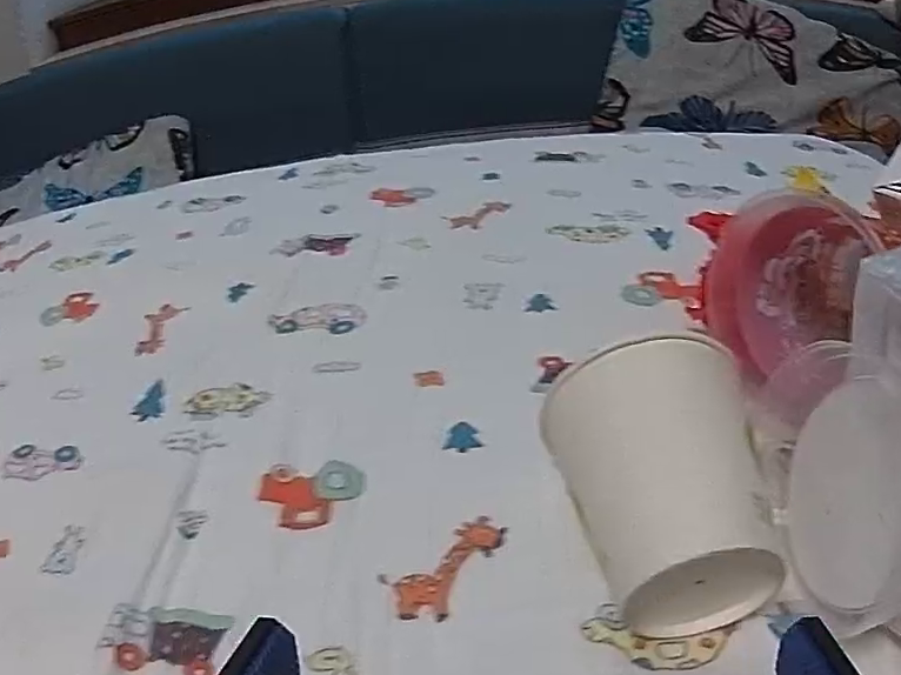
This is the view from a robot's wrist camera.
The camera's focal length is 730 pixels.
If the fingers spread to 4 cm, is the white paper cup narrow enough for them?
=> no
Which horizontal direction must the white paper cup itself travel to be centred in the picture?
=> left
